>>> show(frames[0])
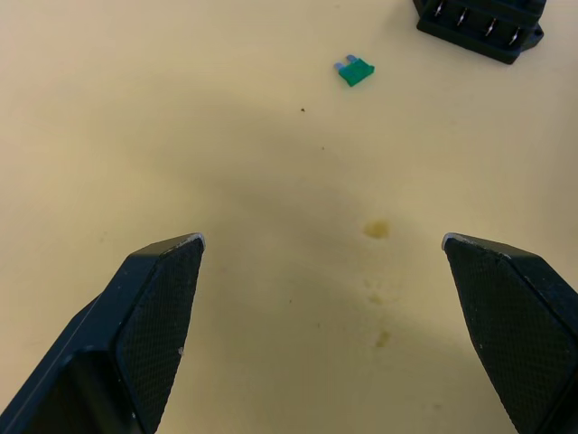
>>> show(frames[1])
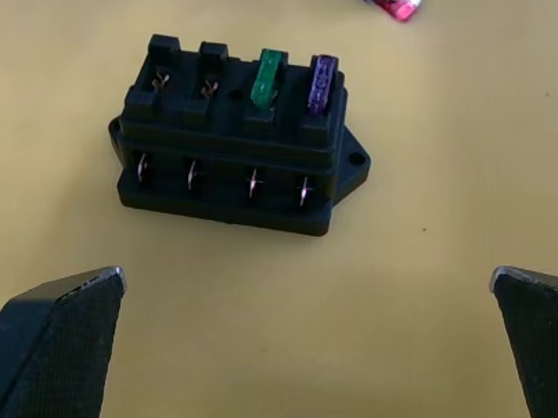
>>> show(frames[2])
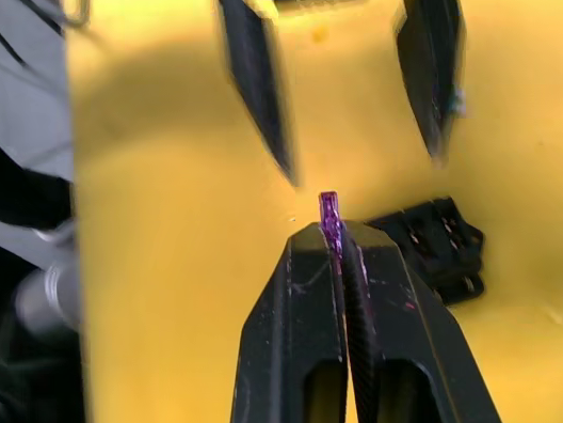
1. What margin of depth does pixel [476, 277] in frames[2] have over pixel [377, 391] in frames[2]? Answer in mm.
120 millimeters
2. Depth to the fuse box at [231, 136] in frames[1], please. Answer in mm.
145 millimeters
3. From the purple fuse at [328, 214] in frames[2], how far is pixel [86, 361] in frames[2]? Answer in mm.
181 millimeters
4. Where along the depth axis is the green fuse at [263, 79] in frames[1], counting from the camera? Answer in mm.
147 millimeters
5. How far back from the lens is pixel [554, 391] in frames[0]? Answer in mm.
60 millimeters
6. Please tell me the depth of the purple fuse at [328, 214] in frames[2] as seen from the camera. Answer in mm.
99 millimeters
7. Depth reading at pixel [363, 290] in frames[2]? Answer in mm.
69 millimeters
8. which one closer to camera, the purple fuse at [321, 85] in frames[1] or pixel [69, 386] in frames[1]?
pixel [69, 386] in frames[1]
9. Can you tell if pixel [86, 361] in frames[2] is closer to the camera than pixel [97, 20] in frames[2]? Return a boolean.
true
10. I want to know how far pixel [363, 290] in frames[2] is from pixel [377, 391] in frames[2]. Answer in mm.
16 millimeters
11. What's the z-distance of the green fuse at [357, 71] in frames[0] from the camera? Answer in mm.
203 millimeters
